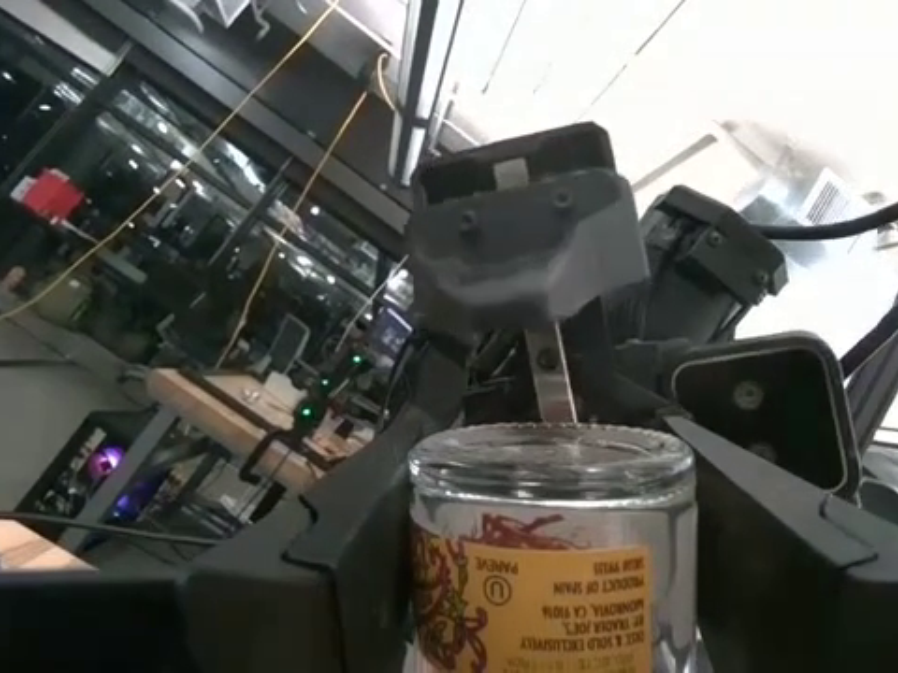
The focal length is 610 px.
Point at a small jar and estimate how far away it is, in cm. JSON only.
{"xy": [552, 511], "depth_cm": 7.4}
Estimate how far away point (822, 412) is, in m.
0.17
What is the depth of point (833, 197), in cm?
278.5
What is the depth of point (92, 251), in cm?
403.9
